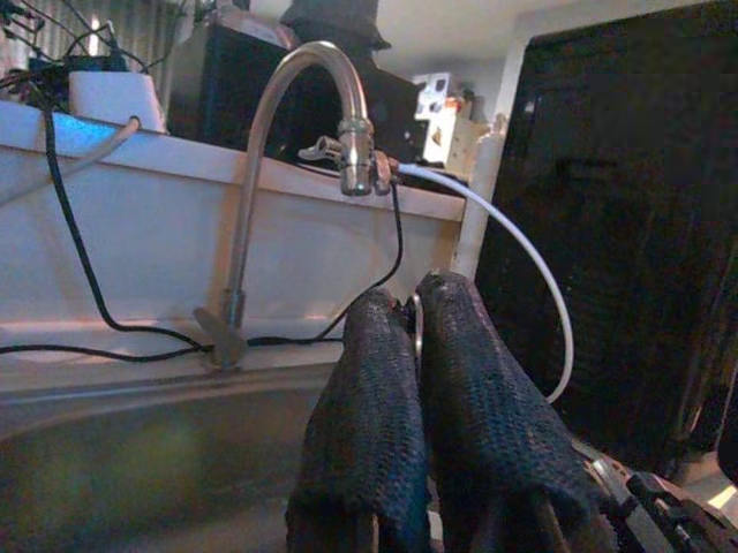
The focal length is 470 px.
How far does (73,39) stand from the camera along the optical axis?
41.7 cm

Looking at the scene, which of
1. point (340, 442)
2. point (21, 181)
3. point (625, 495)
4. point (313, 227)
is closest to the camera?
point (340, 442)

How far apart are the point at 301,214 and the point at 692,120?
1.364 ft

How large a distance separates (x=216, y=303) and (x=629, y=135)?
47.4 centimetres

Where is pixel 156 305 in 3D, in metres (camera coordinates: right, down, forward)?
(-0.232, 0.030, 0.508)

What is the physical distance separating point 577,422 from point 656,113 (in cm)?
32.5

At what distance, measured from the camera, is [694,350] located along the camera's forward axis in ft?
1.395

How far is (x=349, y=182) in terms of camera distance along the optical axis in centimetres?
35.1

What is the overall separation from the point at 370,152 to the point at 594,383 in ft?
1.127

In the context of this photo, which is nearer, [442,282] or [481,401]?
[481,401]

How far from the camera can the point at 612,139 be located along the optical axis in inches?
18.85

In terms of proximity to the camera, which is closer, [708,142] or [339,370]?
[339,370]

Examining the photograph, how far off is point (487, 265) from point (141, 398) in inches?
16.37

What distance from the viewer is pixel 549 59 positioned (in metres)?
0.538

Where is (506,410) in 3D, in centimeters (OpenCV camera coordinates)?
(1.8, 1.7, 6.1)

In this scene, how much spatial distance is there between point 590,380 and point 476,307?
481 mm

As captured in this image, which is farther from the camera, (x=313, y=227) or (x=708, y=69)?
(x=313, y=227)

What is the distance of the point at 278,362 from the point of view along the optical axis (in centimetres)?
55.0

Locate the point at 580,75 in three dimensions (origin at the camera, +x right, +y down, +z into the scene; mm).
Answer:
(227, -219, 507)

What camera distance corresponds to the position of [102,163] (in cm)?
43.5

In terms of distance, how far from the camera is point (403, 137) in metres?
0.682

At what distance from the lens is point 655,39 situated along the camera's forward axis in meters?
0.446

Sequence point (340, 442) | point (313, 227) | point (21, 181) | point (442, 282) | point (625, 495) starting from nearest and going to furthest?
1. point (340, 442)
2. point (442, 282)
3. point (625, 495)
4. point (21, 181)
5. point (313, 227)
